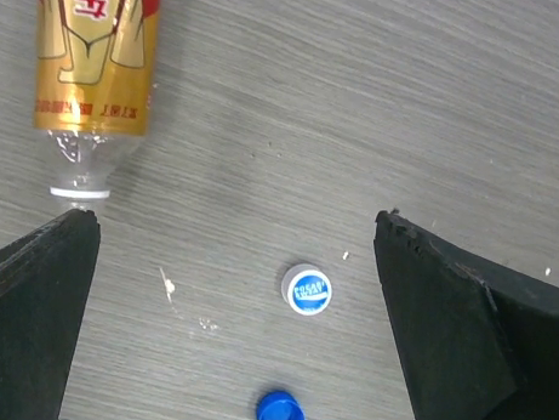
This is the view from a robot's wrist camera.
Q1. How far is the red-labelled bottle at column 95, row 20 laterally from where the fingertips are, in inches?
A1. It comes to 2.6 in left.

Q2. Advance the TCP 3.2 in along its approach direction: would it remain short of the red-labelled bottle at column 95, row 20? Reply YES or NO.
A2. YES

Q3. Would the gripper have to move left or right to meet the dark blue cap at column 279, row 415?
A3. Looks like right.

